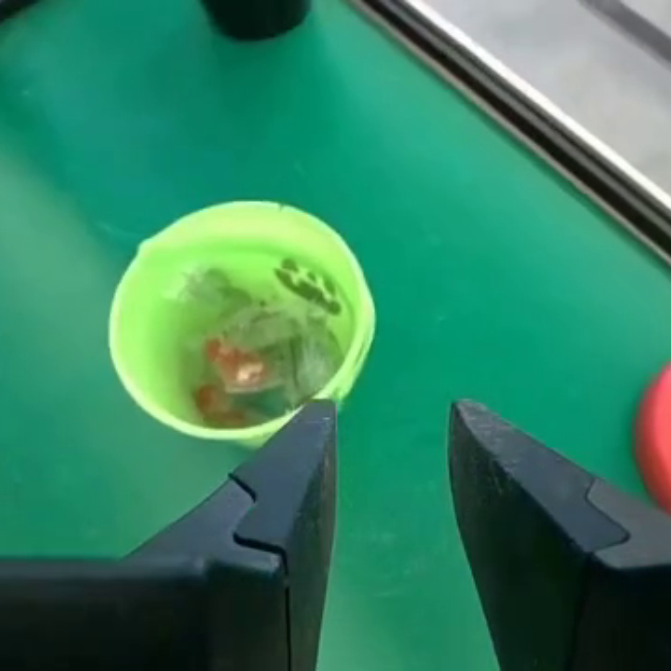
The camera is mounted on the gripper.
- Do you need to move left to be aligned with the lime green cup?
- yes
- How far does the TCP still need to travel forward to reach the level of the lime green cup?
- about 0.307 m
